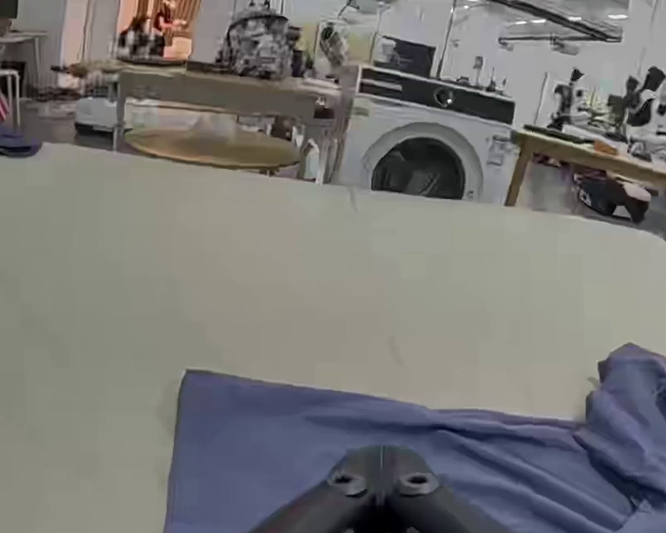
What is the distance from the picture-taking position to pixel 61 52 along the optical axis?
4874 mm

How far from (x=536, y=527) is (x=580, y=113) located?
709.7cm

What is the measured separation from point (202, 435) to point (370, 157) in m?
1.37

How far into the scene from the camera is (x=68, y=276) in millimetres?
507

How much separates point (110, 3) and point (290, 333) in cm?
660.1

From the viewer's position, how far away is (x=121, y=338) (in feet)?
1.42

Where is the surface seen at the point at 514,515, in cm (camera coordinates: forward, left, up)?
(32.0, -13.6, -19.7)

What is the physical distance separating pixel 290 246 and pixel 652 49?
7092 millimetres

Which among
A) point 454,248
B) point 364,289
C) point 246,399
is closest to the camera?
point 246,399

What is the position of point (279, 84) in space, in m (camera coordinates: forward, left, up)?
(1.612, 0.200, 0.648)

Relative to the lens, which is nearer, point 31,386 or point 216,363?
point 31,386

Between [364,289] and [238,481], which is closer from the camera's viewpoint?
[238,481]

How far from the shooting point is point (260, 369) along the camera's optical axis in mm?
444

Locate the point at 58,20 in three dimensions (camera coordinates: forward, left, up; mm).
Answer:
(4690, 3422, 2921)

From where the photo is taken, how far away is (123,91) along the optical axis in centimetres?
156.7

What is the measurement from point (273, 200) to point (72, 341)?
0.57 metres

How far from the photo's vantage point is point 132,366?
40.5 cm

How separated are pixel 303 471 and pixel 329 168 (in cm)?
150.4

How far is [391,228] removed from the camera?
88.2 centimetres

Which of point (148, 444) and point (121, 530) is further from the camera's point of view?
point (148, 444)

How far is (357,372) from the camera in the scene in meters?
0.47

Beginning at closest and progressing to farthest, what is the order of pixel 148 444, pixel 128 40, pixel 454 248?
pixel 148 444 < pixel 454 248 < pixel 128 40

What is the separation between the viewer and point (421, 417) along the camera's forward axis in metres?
0.41
